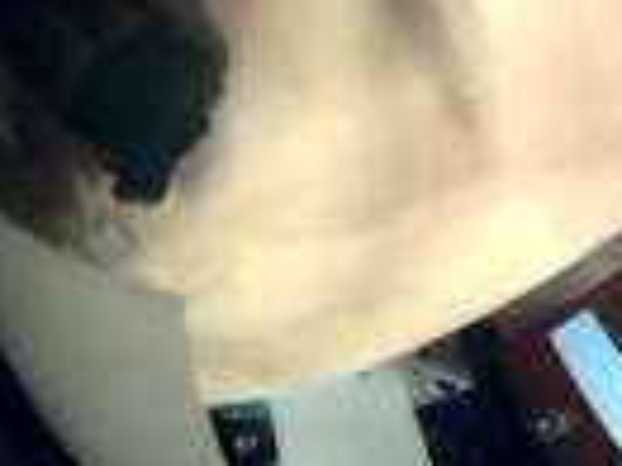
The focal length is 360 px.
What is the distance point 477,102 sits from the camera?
0.069m

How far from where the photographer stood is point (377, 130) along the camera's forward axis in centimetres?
7.8

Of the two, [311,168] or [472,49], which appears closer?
[472,49]

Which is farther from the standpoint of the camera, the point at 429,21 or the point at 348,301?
the point at 348,301

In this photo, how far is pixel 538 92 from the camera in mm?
66

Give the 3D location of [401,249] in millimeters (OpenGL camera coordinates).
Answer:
(24, -5, -107)

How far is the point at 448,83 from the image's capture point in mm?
67

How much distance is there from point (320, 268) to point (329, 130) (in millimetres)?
47

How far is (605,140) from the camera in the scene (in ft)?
0.245

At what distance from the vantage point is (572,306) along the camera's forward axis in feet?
4.000

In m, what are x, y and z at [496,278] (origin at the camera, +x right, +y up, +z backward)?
(0.058, -0.019, -0.120)

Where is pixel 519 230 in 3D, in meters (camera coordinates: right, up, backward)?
(0.059, -0.003, -0.101)

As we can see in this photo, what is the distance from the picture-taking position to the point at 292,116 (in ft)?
0.255

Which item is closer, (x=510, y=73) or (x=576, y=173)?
(x=510, y=73)

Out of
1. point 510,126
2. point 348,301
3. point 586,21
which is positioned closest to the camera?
point 586,21

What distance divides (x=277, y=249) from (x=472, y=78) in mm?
69

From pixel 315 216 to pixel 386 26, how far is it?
51mm

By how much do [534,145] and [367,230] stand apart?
48 millimetres

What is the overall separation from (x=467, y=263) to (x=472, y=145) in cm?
4.7

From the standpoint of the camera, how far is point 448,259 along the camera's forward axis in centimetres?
11.0

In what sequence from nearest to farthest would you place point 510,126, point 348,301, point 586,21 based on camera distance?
1. point 586,21
2. point 510,126
3. point 348,301

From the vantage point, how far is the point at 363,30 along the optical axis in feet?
0.202

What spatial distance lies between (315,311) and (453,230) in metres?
0.055
